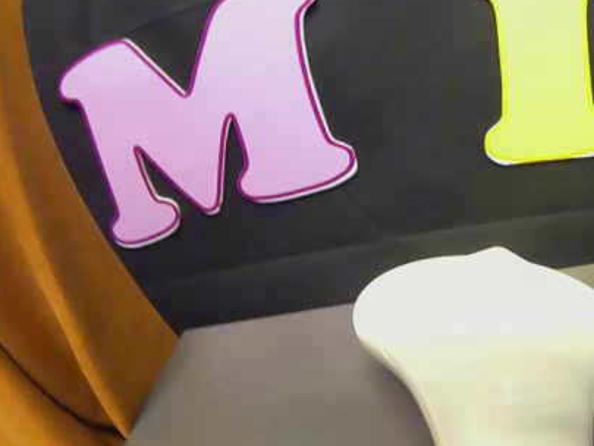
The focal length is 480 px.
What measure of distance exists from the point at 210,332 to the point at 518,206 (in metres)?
0.472

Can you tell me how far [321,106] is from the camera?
22.96 inches

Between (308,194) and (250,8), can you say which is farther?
(308,194)

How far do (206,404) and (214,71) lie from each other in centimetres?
45.9

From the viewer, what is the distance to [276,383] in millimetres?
243

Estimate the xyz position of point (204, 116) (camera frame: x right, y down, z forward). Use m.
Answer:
(-0.130, -0.152, 0.603)

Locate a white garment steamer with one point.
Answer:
(509, 410)

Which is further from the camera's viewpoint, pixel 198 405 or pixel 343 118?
pixel 343 118

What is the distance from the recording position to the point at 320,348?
25.3cm

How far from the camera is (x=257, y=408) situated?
231mm

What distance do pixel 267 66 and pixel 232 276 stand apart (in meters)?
0.331

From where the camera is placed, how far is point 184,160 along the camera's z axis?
2.071ft

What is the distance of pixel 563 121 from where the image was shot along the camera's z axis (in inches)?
21.30

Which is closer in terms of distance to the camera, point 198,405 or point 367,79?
point 198,405

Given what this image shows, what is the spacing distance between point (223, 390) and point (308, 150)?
1.350 feet

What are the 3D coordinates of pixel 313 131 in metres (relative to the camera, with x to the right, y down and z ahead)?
(0.013, -0.128, 0.597)

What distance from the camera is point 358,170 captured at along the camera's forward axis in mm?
615

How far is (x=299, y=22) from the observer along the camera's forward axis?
0.538 meters
